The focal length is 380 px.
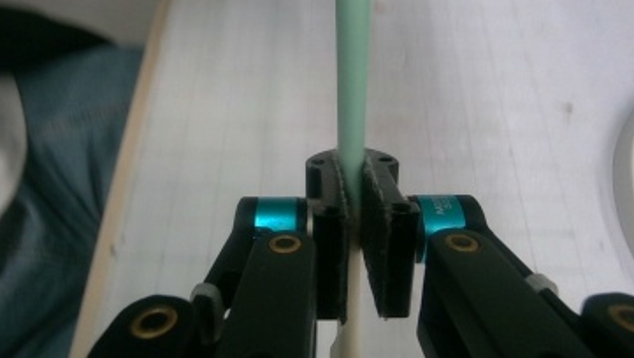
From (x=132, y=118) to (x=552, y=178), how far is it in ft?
0.804

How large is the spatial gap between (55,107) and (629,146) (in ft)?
1.292

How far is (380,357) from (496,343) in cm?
14.3

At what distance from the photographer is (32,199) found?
26.4 cm

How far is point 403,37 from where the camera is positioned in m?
0.253

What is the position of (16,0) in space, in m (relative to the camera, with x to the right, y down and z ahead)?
(-0.913, -0.542, 1.116)

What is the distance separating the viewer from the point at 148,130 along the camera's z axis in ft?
0.727

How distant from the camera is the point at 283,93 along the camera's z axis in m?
0.233

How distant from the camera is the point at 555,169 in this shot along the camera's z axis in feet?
0.714

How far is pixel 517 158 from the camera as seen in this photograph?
220 millimetres

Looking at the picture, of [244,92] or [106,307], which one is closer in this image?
[106,307]

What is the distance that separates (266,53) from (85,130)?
16.2cm

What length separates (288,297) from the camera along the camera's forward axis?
56 mm

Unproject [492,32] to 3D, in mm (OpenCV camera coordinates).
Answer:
(118, -99, 256)

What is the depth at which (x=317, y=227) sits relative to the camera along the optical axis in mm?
80

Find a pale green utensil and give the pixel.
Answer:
[352, 64]

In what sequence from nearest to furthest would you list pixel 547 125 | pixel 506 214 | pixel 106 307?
pixel 106 307, pixel 506 214, pixel 547 125

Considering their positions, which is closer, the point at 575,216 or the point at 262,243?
the point at 262,243
